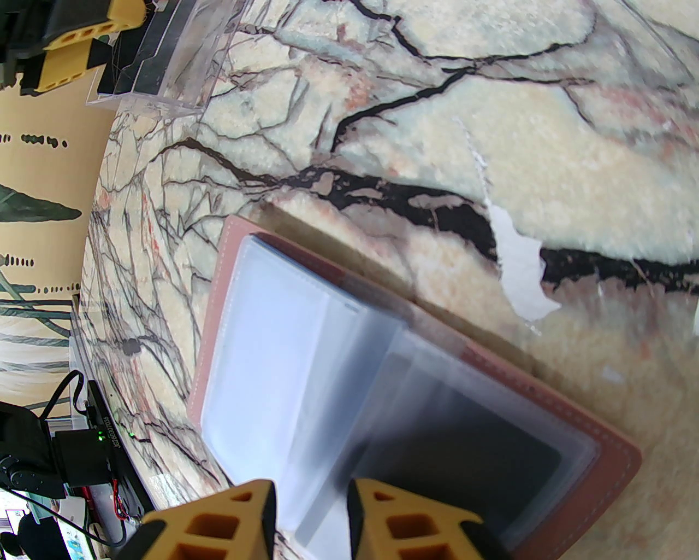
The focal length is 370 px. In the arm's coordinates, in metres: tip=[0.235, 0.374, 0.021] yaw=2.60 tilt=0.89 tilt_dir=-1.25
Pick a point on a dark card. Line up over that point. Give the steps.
Dark card: at (480, 465)
Where the gripper would land: (355, 450)
Offset right in the picture ~ 0.039 m
Offset up in the picture ~ 0.003 m
Picture right, in the arm's axes = (cos(yaw), sin(yaw)) = (cos(2.60), sin(2.60)) = (-0.857, 0.516)
Picture up, in the arm's axes = (-sin(yaw), cos(yaw)) = (-0.516, -0.857)
Move = offset right * picture right + offset up * picture up = 0.039 * (-0.857, 0.516) + 0.003 * (-0.516, -0.857) = (-0.035, 0.018) m
New position = tip + move = (0.235, 0.374) + (-0.035, 0.018) = (0.200, 0.392) m
Length of the move = sqrt((-0.035)**2 + 0.018**2) = 0.039 m
Lined up already (within 0.02 m)? 0.039 >= 0.02, so no
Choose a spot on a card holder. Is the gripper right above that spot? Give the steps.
Card holder: at (600, 438)
Where the gripper would land: (355, 450)
Offset right in the picture ~ 0.069 m
Offset up in the picture ~ 0.011 m
Picture right, in the arm's axes = (cos(yaw), sin(yaw)) = (cos(2.60), sin(2.60)) = (-0.857, 0.516)
Picture up, in the arm's axes = (-sin(yaw), cos(yaw)) = (-0.516, -0.857)
Move = offset right * picture right + offset up * picture up = 0.069 * (-0.857, 0.516) + 0.011 * (-0.516, -0.857) = (-0.065, 0.026) m
New position = tip + move = (0.235, 0.374) + (-0.065, 0.026) = (0.170, 0.400) m
Length of the move = sqrt((-0.065)**2 + 0.026**2) = 0.070 m
Lined up (within 0.02 m)? 0.070 >= 0.02, so no
